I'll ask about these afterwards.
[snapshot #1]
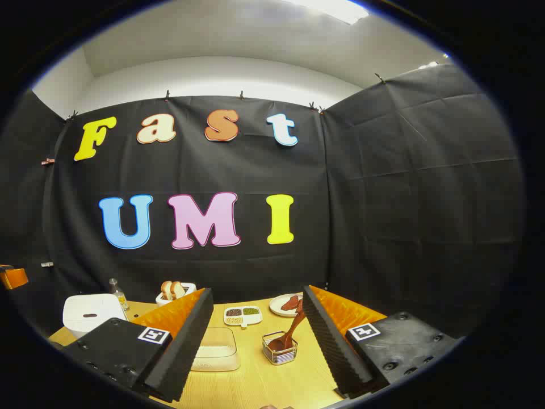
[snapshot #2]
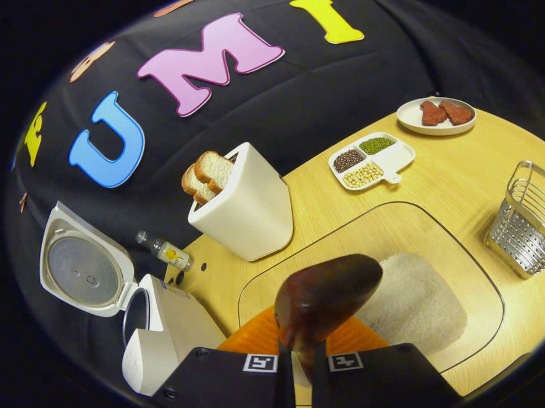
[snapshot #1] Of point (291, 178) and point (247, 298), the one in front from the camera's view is point (247, 298).
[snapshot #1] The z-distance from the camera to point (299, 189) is 43.6 inches.
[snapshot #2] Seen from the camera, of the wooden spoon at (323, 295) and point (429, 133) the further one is point (429, 133).
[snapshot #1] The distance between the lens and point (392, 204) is 32.1 inches.
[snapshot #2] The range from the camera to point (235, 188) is 10.8 inches.
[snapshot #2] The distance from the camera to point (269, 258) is 14.2 inches.
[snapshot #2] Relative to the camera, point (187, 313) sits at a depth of 9.7 inches.
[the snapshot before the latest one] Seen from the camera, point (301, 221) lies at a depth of 42.5 inches.
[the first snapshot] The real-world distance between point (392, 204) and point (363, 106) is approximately 30.5 inches.
